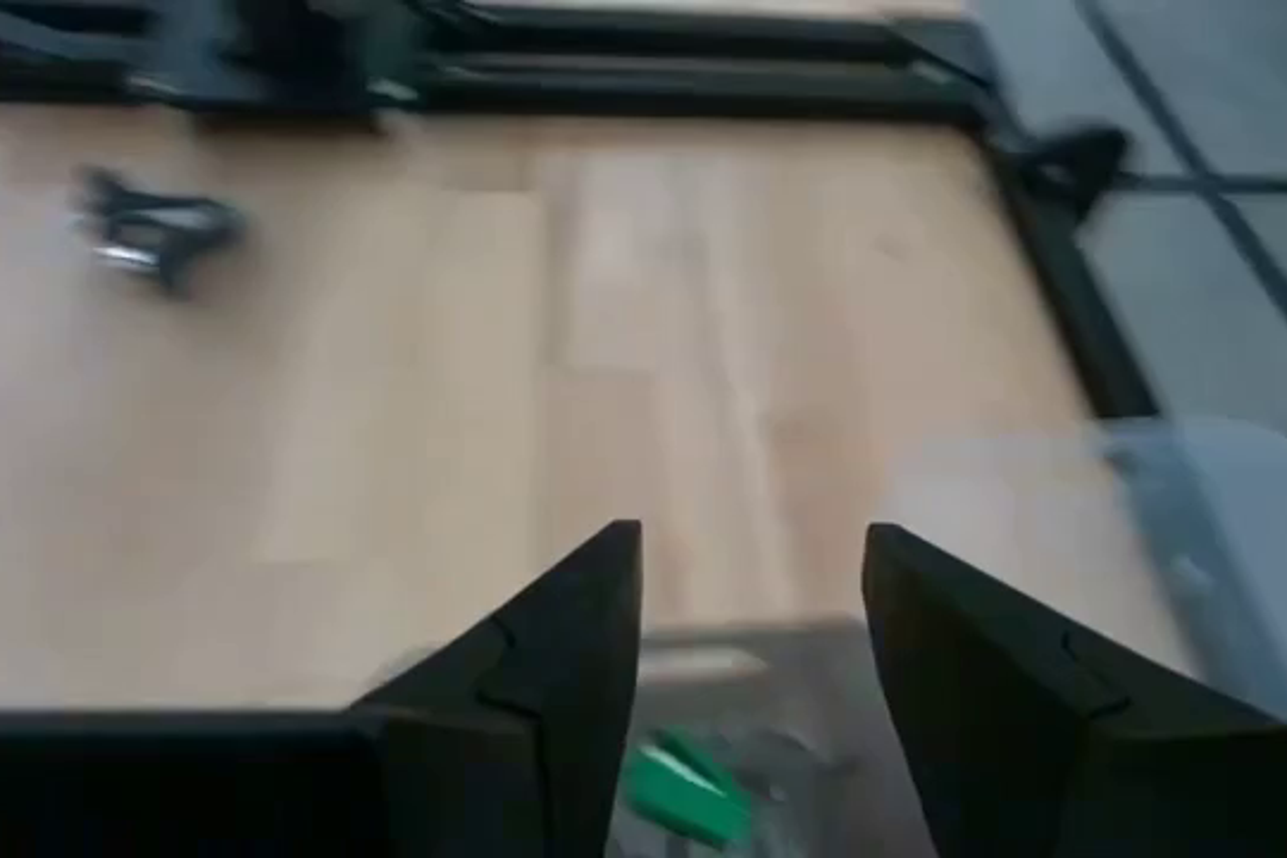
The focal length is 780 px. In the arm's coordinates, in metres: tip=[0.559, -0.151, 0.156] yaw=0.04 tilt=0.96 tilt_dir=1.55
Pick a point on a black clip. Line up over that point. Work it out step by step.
Black clip: pixel (156, 229)
Spot straight below the gripper: (683, 768)
Offset right in the image ≈ -0.227 m
Offset up in the image ≈ 0.208 m
Image right, in the arm's axes = (cos(yaw), sin(yaw)) = (cos(0.04), sin(0.04)) = (0.999, 0.040)
Image up, in the arm's axes = (-sin(yaw), cos(yaw)) = (-0.040, 0.999)
Move = offset right × image right + offset up × image up = -0.227 × (0.999, 0.040) + 0.208 × (-0.040, 0.999) = (-0.235, 0.199) m
Goal = tip + move = (0.559, -0.151) + (-0.235, 0.199) = (0.324, 0.048) m
Length of the move = √((-0.235)² + 0.199²) = 0.308 m
Already lined up (within 0.02 m)? 0.308 ≥ 0.02, so no
